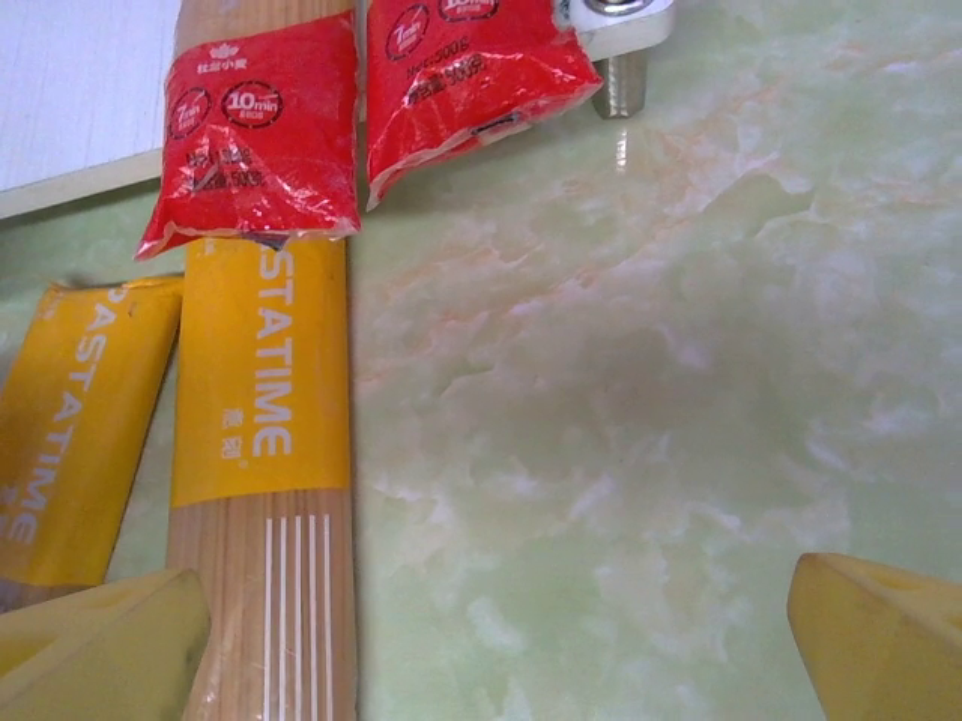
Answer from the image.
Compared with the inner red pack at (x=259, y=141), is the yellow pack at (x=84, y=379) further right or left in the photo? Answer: left
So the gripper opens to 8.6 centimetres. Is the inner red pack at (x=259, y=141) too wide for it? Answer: No.
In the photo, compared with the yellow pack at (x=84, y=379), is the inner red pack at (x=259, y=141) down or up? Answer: up
